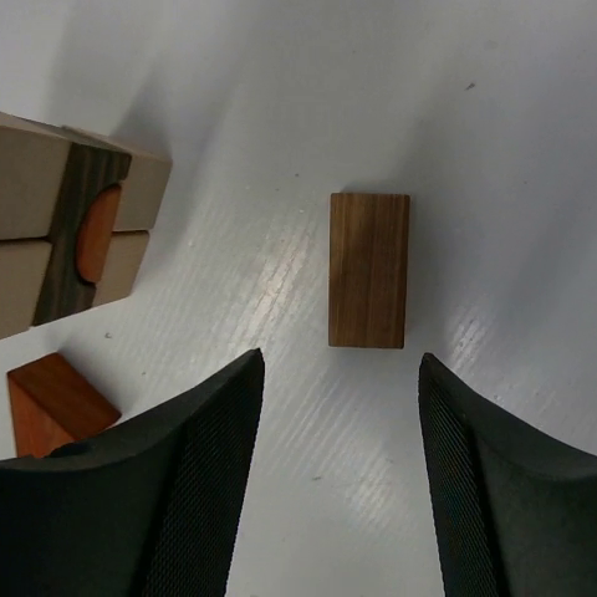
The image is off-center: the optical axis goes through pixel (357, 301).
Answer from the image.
What translation vector, in meters, points from the camera to the dark brown bar? Axes: x right, y down, z forward.
Answer:
[0.004, -0.012, 0.186]
Along the camera axes (x right, y down, z forward), how far is the reddish-brown wedge from the camera in each direction? Give signed values in meters.
Answer:
[-0.123, 0.040, 0.196]
